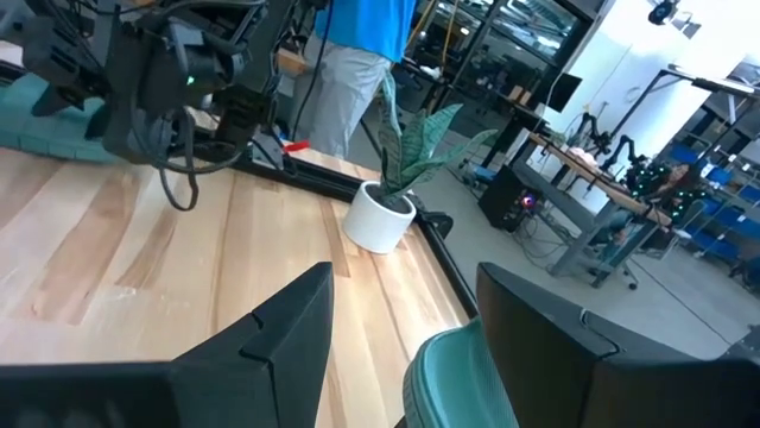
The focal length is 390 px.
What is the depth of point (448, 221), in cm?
76.3
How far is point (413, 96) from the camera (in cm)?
476.5
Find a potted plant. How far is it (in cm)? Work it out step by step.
Pixel: (381, 214)
Opposite edges: (370, 251), (437, 111)
Apparent size = sqrt((437 - 370)**2 + (251 - 111)**2) = 155 px
True size ~ 23.0 cm
Distance = focal length * true size / apparent size = 390 * 23.0 / 155 = 57.9 cm
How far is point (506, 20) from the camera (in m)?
5.00
